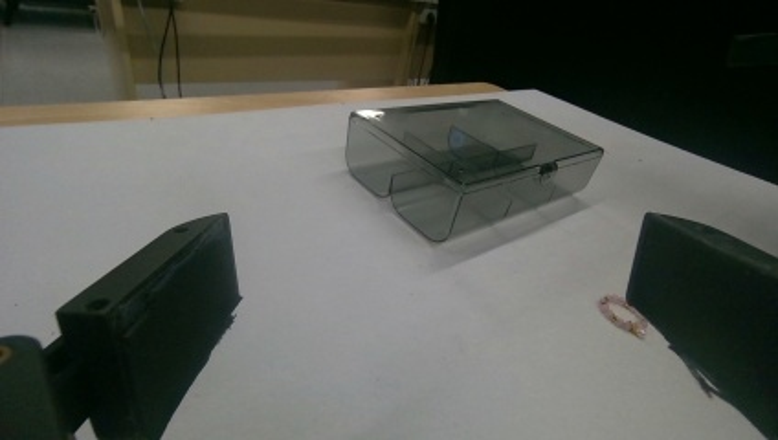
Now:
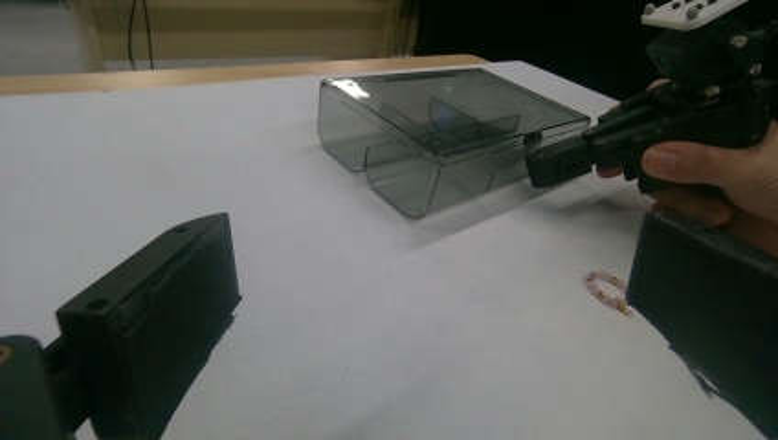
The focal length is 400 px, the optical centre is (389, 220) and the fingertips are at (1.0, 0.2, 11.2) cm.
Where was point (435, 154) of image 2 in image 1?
[458, 183]
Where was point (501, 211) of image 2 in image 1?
[518, 237]
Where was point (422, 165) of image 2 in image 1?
[444, 192]
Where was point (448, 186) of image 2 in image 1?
[469, 212]
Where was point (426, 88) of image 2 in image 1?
[446, 118]
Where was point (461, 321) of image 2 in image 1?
[481, 339]
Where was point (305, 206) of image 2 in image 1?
[334, 228]
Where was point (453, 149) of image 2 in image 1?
[474, 178]
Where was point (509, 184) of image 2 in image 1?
[526, 211]
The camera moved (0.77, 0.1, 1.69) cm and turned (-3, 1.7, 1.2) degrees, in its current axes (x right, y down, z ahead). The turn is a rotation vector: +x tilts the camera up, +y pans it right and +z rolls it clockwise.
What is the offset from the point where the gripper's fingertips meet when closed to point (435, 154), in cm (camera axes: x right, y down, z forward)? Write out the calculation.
Match in image 1: (458, 183)
Lens distortion: small
Without the rotation = (458, 183) rotated by (3, -1.7, -1.2) degrees = (445, 161)
Disparity in x = 445 − 435 = 10 px
Pixels from centre = 445 − 389 = 56 px
Depth = (focal length × move right − pixels from centre × move ahead) ÷ disparity = (400 × 0.77 − 56 × 1.69) ÷ 10 = (308 − 94.64) ÷ 10 = 213.36 ÷ 10 = 21.3 cm
Right of the camera = (x − centre x) × depth ÷ focal length = (435 − 389) × 21.3 ÷ 400 = 2.4 cm
Down from the camera = (y − centre y) × depth ÷ focal length = (154 − 220) × 21.3 ÷ 400 = -3.5 cm
From the fingertips = (right, down, depth) − fingertips = (2.4, -3.5, 21.3) − (1.0, 0.2, 11.2) = (1.4, -3.7, 10.1) cm
If I closed now, would that point be between the fingertips? no
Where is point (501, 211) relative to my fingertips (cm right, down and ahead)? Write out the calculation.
Match in image 1: (518, 237)
Lens distortion: small
Without the rotation = (518, 237) rotated by (3, -1.7, -1.2) degrees = (505, 213)
Disparity in x = 505 − 501 = 4 px, too small to triangulate
Depth by eye ≈ 28.0 cm
Right of the camera = (x − centre x) × depth ÷ focal length = (501 − 389) × 28.0 ÷ 400 = 7.8 cm
Down from the camera = (y − centre y) × depth ÷ focal length = (211 − 220) × 28.0 ÷ 400 = -0.6 cm
From the fingertips = (right, down, depth) − fingertips = (7.8, -0.6, 28.0) − (1.0, 0.2, 11.2) = (6.8, -0.8, 16.8) cm
If I closed now, would that point be between the fingertips? no
